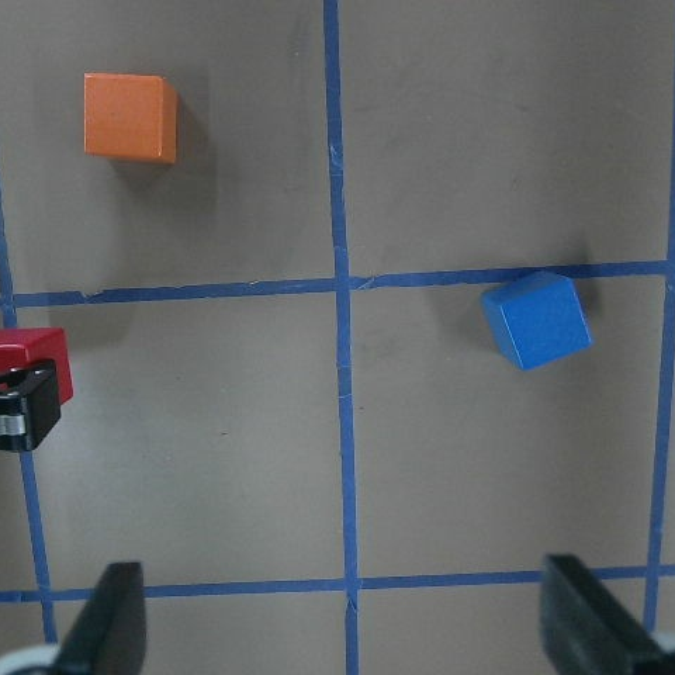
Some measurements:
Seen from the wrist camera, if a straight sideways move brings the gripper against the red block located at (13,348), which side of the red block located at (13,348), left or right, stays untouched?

Left.

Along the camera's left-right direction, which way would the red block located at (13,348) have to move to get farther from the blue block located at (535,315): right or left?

Left.

